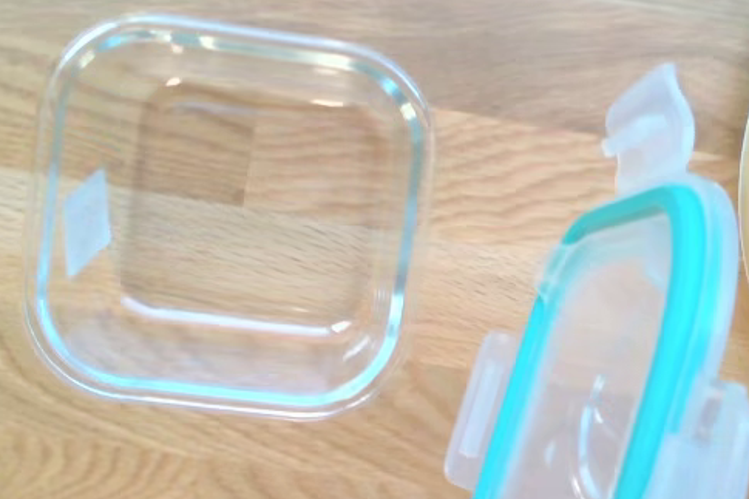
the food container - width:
144 mm.
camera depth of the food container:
360 mm.
